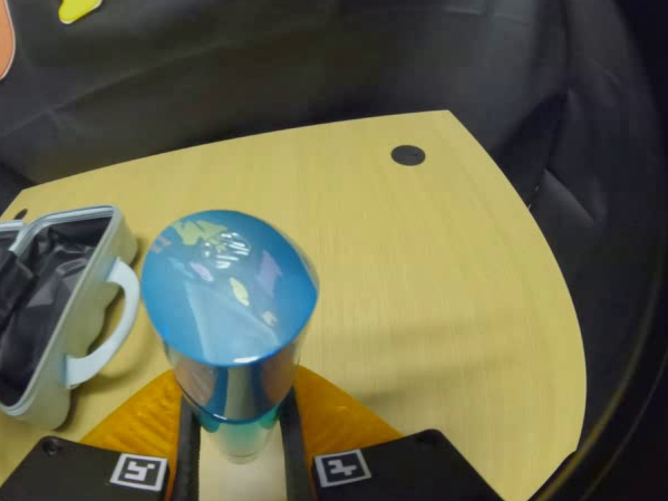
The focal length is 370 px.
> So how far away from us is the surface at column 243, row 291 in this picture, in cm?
6.7 cm.
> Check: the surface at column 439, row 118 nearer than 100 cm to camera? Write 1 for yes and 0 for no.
1
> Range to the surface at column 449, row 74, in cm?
54.4 cm.
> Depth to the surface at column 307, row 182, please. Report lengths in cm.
48.6 cm.
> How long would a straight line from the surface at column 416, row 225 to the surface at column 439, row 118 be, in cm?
30.7 cm.
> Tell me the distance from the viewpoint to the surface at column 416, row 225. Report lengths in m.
0.405 m.
